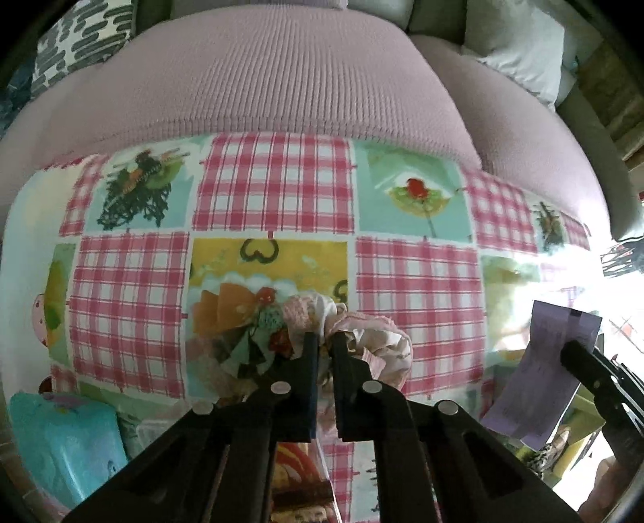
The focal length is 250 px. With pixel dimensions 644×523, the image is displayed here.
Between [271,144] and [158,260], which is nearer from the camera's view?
[158,260]

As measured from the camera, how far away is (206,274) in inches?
6.28

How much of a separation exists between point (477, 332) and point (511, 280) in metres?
0.077

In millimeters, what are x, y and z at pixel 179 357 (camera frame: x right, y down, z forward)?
(-98, 56, 145)

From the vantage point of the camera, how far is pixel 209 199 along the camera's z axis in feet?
0.554

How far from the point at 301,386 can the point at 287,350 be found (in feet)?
0.256

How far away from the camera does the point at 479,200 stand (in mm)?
210

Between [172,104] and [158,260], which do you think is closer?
[158,260]

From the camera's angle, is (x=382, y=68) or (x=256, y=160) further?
(x=382, y=68)

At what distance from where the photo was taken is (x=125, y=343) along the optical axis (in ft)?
0.452

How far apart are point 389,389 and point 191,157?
0.218 meters

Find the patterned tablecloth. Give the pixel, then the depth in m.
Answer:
(274,189), 0.178 m

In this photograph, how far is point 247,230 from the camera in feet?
0.557

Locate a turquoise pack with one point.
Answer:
[65, 443]

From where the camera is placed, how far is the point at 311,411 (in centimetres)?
7.2

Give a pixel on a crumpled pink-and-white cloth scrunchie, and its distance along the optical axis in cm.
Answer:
(374,342), 12.4 cm

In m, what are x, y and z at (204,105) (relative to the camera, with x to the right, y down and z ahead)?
(-0.127, -0.187, 0.200)

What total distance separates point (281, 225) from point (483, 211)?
200mm

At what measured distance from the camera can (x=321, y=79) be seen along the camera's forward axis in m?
0.226

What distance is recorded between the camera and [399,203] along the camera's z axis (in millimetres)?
193
